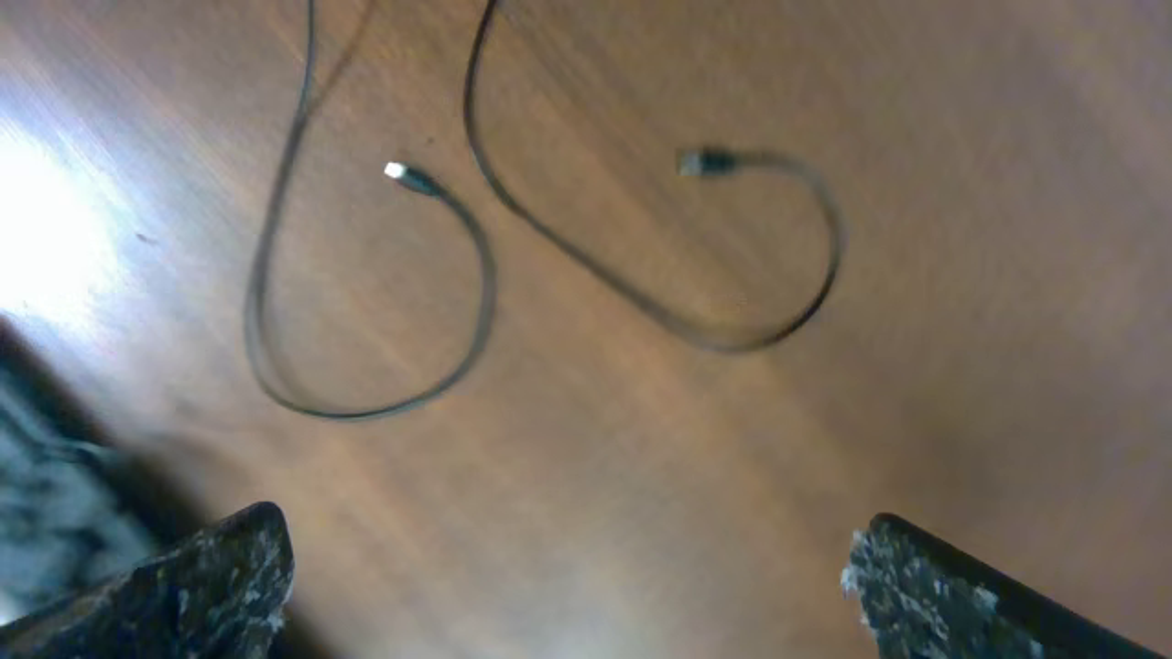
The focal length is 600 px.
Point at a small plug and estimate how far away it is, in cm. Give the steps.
Location: (705, 162)
Edges: (678, 161), (737, 161)
Size in the image = 737 - 678 = 59 px
True size ~ 3.6 cm
Distance from the camera = focal length * true size / size in the image = 600 * 3.6 / 59 = 36.6 cm
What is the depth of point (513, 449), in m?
0.342
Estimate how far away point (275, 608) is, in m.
0.091
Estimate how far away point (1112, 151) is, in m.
0.389
